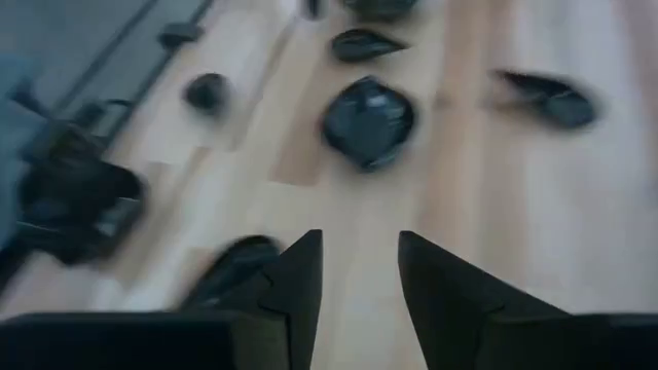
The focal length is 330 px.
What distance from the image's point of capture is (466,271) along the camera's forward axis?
75mm

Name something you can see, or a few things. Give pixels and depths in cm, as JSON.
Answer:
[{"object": "round plate", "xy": [369, 122], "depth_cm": 30.6}]

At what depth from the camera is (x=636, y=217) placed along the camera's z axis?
24.7 centimetres

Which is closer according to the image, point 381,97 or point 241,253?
point 241,253

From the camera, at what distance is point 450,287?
70mm

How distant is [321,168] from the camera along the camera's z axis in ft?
1.005

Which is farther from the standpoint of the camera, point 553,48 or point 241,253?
point 553,48

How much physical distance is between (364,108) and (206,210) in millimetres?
171

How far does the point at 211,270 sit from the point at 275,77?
22.6 cm

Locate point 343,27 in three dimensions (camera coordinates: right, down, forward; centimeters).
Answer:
(1.8, -19.6, 41.0)

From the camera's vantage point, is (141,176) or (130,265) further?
(141,176)

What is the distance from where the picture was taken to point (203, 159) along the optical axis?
12.96 inches

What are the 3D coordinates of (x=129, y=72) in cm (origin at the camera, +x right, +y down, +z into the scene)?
(-25.0, -14.2, 41.4)

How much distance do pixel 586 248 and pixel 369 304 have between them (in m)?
0.163

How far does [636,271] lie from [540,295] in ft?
0.225

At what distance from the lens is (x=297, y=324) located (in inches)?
2.61

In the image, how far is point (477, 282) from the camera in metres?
0.070

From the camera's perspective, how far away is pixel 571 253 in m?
0.240
